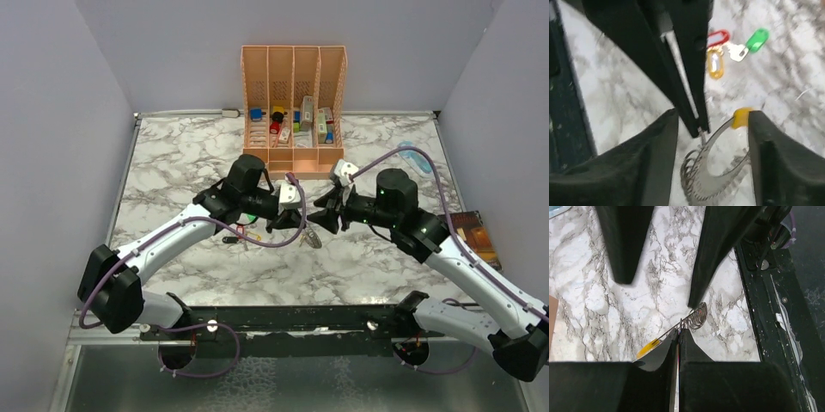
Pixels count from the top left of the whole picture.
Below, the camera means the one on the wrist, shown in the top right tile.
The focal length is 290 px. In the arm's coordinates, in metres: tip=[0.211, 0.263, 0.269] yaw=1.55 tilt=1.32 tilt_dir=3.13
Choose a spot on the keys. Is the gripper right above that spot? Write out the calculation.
Keys: at (715, 64)
Spot straight below the gripper: (723, 174)
Offset right in the image ~ -0.009 m
Offset up in the image ~ 0.163 m
Image right, in the arm's axes = (cos(yaw), sin(yaw)) = (cos(1.55), sin(1.55)) = (0.021, 1.000)
Image up, in the arm's axes = (-sin(yaw), cos(yaw)) = (-1.000, 0.021)
Move = offset right * image right + offset up * image up = -0.009 * (0.021, 1.000) + 0.163 * (-1.000, 0.021) = (-0.163, -0.006) m
Target = tip + move = (0.211, 0.263) + (-0.163, -0.006) = (0.048, 0.257) m
Length of the move = sqrt((-0.163)**2 + (-0.006)**2) = 0.163 m
Lined up (within 0.02 m)? 0.163 >= 0.02, so no
